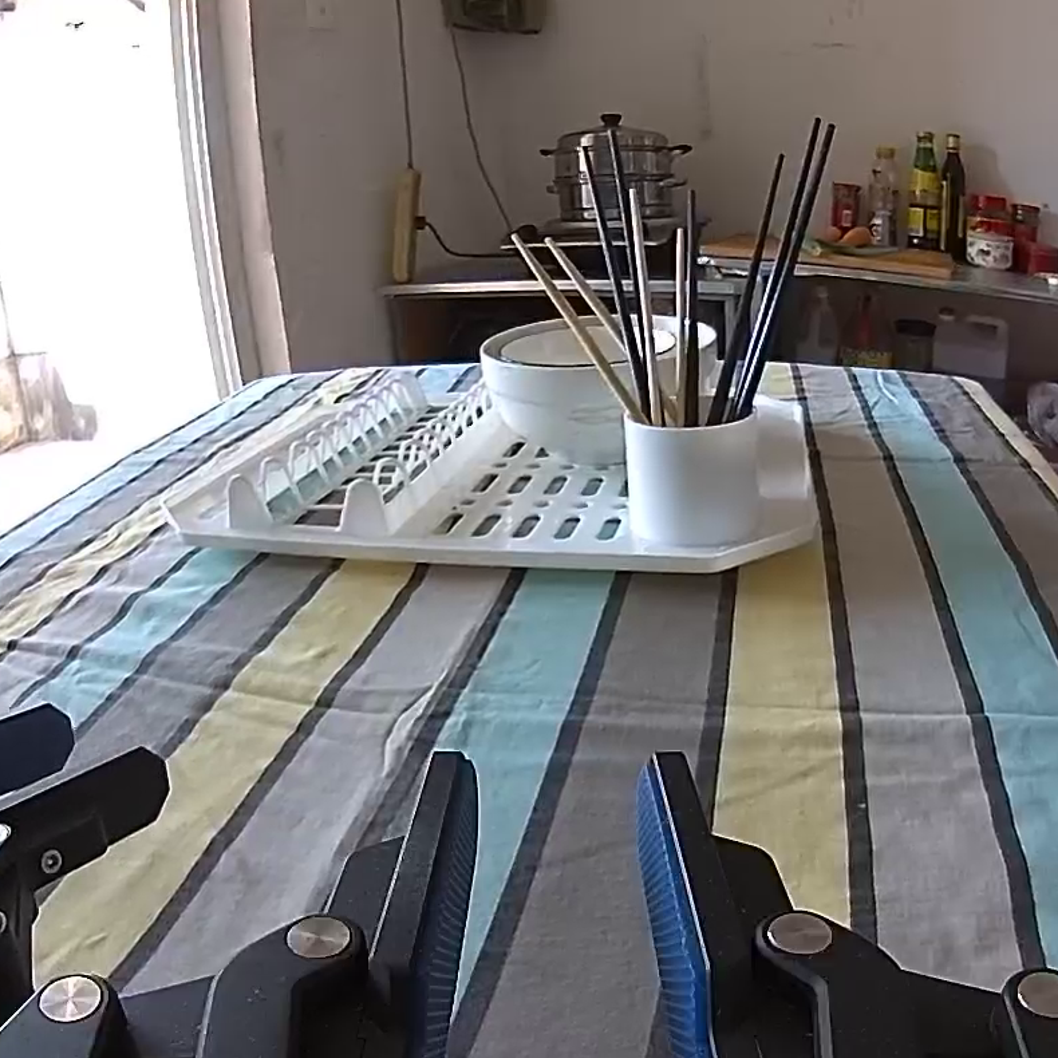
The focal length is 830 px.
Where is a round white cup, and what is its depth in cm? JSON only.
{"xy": [693, 480], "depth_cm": 37.7}
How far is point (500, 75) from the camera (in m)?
1.685
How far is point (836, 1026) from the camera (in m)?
0.064
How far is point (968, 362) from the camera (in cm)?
142.8
